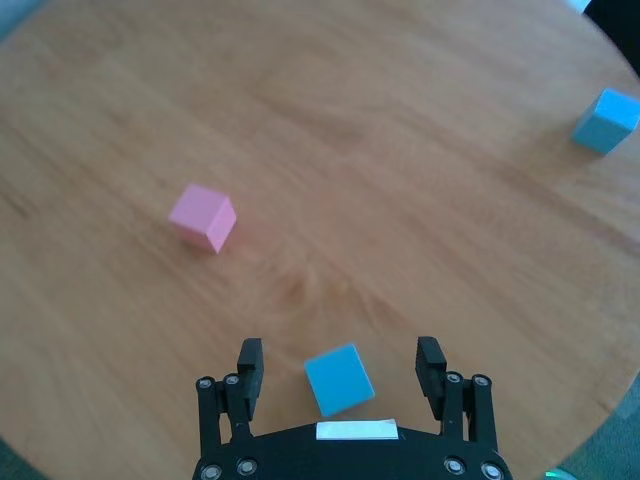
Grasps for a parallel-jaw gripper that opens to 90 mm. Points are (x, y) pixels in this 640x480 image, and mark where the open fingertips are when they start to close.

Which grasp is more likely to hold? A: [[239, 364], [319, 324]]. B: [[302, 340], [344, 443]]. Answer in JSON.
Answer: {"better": "B", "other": "misses"}

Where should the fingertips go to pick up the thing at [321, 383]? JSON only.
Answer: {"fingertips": [[295, 400], [376, 365]]}

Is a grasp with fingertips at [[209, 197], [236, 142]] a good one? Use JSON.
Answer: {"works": false, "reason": "finger_hits_object"}

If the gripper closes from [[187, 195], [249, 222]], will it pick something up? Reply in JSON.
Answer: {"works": true}

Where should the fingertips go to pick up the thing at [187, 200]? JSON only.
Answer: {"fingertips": [[162, 223], [247, 204]]}

